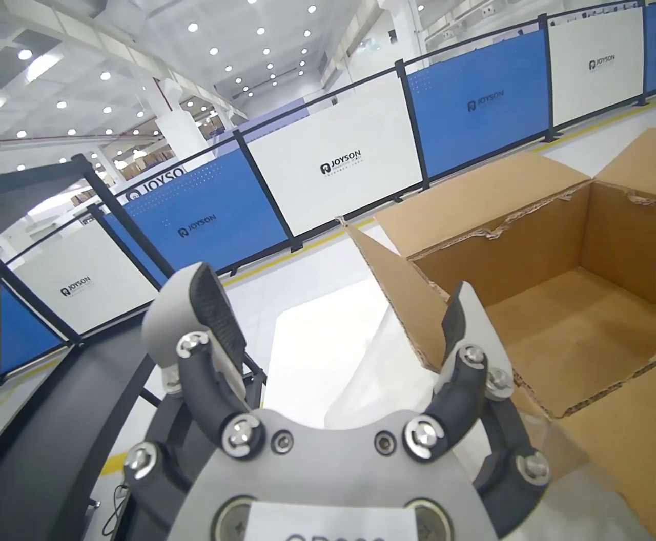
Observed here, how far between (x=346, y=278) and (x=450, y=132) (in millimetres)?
1774

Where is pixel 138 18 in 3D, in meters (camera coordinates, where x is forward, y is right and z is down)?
(2.937, -2.692, -3.439)

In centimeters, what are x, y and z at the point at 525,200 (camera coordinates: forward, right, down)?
(34.5, 27.7, -10.3)

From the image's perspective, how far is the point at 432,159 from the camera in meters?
2.383

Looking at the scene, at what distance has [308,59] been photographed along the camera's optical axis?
5.237 metres

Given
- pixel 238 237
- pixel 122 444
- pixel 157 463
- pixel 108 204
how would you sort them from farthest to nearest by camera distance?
pixel 238 237, pixel 122 444, pixel 108 204, pixel 157 463

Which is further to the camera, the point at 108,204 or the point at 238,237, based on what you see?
the point at 238,237

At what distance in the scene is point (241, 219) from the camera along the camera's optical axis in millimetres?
2353

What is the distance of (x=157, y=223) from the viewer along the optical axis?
2220 millimetres

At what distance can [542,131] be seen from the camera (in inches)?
94.68

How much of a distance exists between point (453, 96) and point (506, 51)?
0.633m

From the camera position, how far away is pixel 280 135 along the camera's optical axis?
207.8 cm

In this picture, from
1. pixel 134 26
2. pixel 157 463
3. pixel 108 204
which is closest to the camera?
pixel 157 463

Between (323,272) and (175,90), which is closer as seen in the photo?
(323,272)

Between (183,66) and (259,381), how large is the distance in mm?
5693

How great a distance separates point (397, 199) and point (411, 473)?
2673mm

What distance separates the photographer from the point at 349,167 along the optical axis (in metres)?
2.298

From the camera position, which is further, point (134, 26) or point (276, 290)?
point (134, 26)

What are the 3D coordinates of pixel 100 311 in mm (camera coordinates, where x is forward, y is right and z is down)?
(2415, -2435, 419)

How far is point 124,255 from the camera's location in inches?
87.53

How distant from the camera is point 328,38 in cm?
507.3

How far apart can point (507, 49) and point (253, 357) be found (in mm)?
3297

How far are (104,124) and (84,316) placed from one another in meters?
2.989
